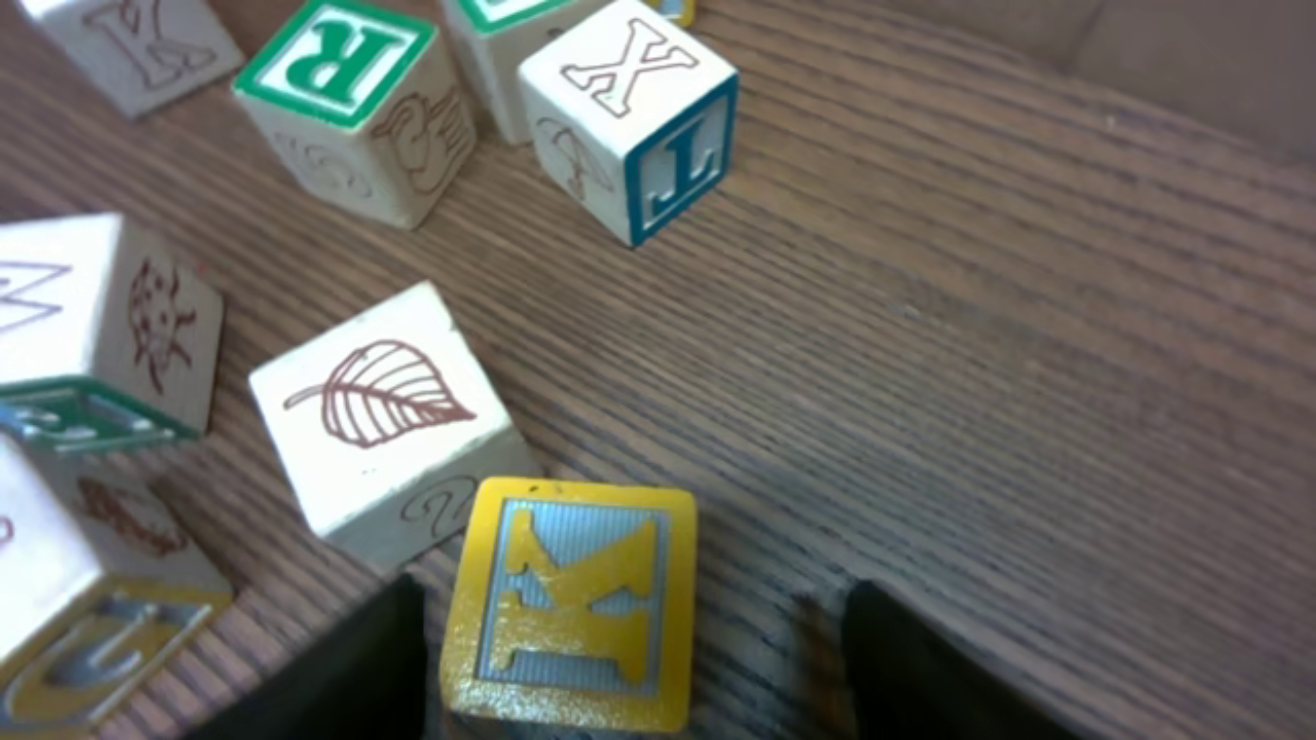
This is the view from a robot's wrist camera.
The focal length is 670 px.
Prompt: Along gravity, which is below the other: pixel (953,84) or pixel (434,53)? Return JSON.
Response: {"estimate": "pixel (953,84)"}

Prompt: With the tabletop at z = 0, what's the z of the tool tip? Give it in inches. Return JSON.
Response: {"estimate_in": 0.6}

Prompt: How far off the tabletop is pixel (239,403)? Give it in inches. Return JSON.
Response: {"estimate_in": 0.0}

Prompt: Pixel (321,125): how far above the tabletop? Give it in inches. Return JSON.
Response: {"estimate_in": 1.1}

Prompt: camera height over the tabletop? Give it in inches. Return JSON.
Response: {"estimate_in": 4.6}

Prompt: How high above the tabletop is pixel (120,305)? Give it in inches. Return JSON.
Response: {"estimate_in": 1.0}

